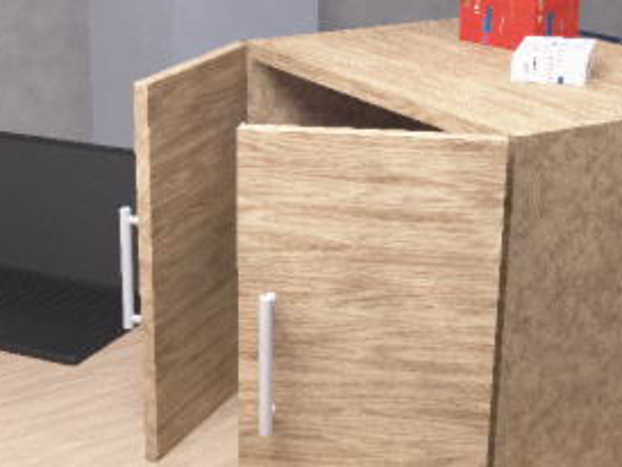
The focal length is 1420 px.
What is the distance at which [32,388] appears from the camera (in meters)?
1.578

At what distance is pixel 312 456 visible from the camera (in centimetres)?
122.3

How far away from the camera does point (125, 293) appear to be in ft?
4.568

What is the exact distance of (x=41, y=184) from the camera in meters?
1.869

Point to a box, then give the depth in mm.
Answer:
(555, 60), 1292 mm

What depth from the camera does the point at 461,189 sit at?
1.130m

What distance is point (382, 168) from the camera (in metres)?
1.134

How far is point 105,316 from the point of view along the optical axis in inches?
69.06

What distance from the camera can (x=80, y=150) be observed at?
184.2 centimetres
